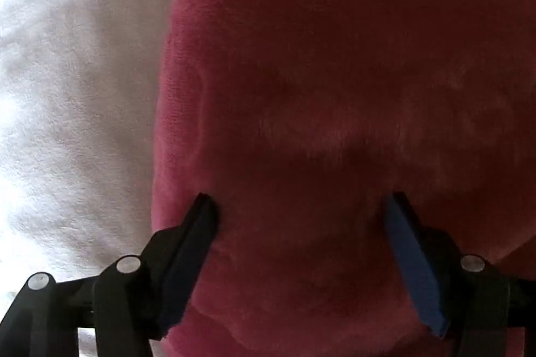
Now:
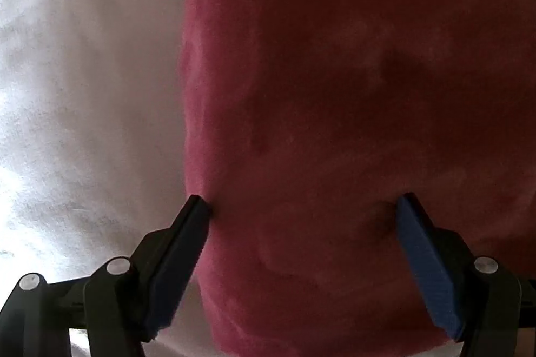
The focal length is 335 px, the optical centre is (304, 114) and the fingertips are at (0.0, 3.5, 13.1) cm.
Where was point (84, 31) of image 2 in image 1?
[82, 50]
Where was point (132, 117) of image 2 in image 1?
[125, 144]
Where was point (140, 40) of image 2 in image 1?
[137, 67]
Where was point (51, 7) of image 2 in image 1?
[52, 22]
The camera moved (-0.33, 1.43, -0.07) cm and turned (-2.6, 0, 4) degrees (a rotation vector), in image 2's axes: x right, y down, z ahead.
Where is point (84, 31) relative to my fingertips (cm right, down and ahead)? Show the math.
Match in image 1: (82, 50)
Lens distortion: too large to triangulate
Depth ≈ 17.4 cm
Right of the camera ≈ -14.0 cm
Down from the camera ≈ -5.3 cm
From the fingertips = (right, down, depth) - fingertips = (-14.0, -5.3, 17.4) - (0.0, 3.5, 13.1) = (-14.0, -8.8, 4.3) cm
Between the fingers? no
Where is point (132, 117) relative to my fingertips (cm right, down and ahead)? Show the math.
Match in image 1: (125, 144)
Lens distortion: too large to triangulate
Depth ≈ 17.5 cm
Right of the camera ≈ -9.9 cm
Down from the camera ≈ 0.2 cm
From the fingertips = (right, down, depth) - fingertips = (-9.9, 0.2, 17.5) - (0.0, 3.5, 13.1) = (-9.9, -3.3, 4.4) cm
Between the fingers? no
